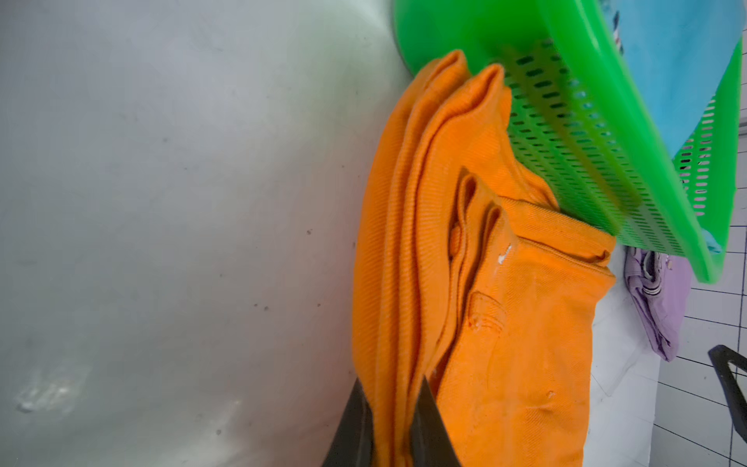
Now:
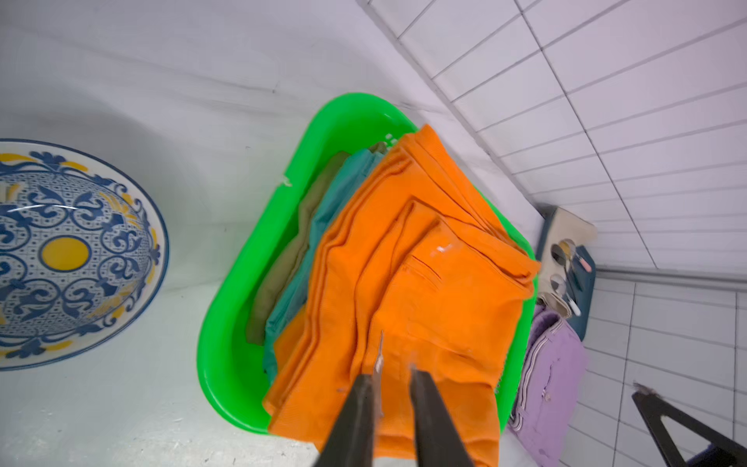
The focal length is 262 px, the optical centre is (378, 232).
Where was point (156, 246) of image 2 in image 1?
out of view
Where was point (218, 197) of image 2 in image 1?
out of view
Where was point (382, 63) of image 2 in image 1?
out of view
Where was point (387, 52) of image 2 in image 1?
out of view
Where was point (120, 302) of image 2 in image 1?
out of view
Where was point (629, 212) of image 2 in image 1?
out of view
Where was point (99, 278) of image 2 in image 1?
out of view
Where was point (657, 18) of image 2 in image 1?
out of view
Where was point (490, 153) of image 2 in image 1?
out of view
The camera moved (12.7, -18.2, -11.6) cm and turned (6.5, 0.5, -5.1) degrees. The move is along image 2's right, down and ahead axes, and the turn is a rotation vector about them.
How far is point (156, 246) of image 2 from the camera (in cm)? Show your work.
Same point in image 1: out of view, so can't triangulate
Depth ≈ 18.8 cm
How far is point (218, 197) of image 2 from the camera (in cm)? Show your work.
Same point in image 1: out of view, so can't triangulate
Depth ≈ 24.9 cm
